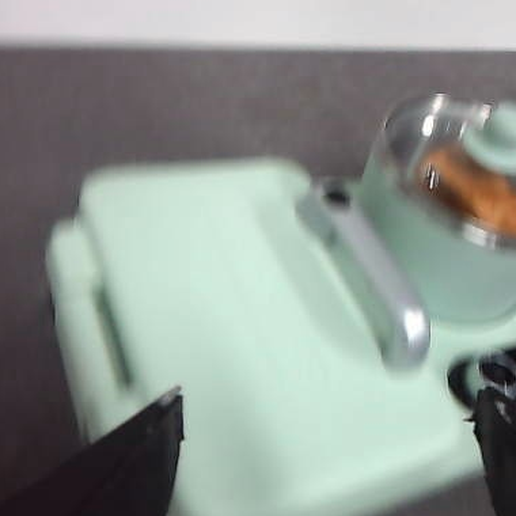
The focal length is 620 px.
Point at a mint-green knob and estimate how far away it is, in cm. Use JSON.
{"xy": [497, 144], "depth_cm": 41.4}
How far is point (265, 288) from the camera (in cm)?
37.8
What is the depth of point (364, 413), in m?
0.335
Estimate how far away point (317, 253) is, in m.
0.412
